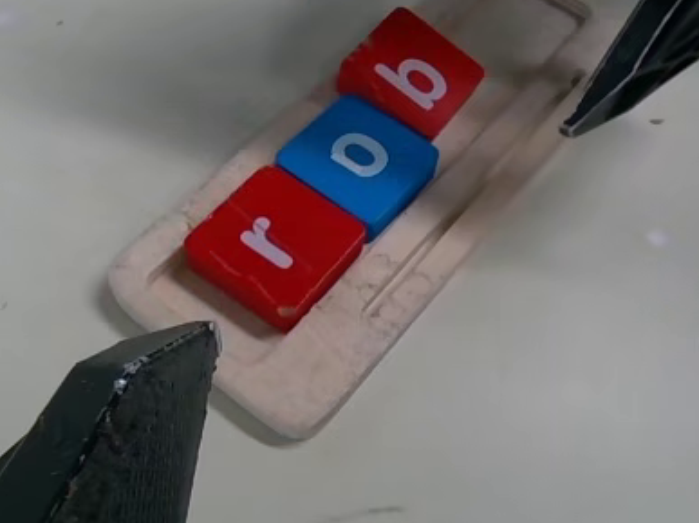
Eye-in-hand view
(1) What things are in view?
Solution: two red letter tiles, a blue letter tile, a wooden tray, two gripper fingers
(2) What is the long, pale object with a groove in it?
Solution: a wooden tray
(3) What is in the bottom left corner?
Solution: a black gripper finger
(4) Give the depth of the long pale wooden tray at [291, 377] relative to the camera. [millimetres] Return JSON.
Solution: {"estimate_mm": 151}
